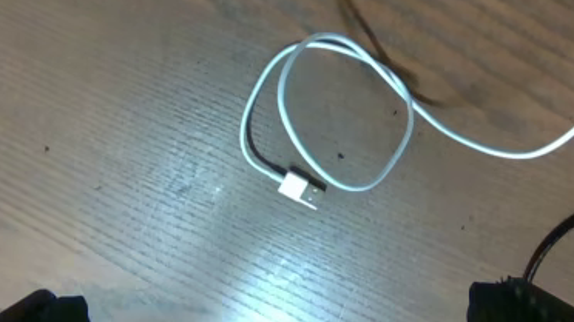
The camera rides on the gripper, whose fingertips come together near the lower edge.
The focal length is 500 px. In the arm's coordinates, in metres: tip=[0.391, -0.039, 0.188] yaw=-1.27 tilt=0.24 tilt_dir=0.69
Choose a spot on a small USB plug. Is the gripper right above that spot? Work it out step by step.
Small USB plug: pixel (297, 188)
Going straight down, the gripper lands at: (306, 118)
Error right in the picture ≈ -0.004 m
Error up in the picture ≈ -0.041 m
Picture right, in the arm's axes = (cos(yaw), sin(yaw)) = (cos(-1.27), sin(-1.27)) = (0.296, -0.955)
Picture up, in the arm's axes = (-sin(yaw), cos(yaw)) = (0.955, 0.296)
Move = error right × picture right + error up × picture up = -0.004 × (0.296, -0.955) + (-0.041) × (0.955, 0.296) = (-0.040, -0.008) m
Goal = tip + move = (0.391, -0.039) + (-0.040, -0.008) = (0.351, -0.047) m
Distance to move = √((-0.040)² + (-0.008)²) = 0.041 m
Lined up (within 0.02 m)? 0.041 ≥ 0.02, so no
